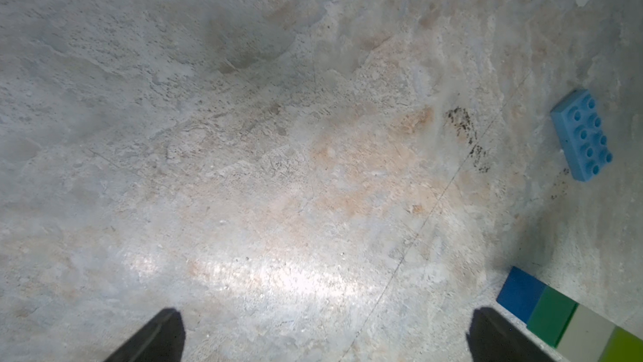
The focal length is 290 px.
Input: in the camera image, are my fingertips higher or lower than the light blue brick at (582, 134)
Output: lower
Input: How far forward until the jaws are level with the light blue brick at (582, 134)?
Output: 5.9 in
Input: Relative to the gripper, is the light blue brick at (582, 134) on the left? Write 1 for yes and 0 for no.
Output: 0
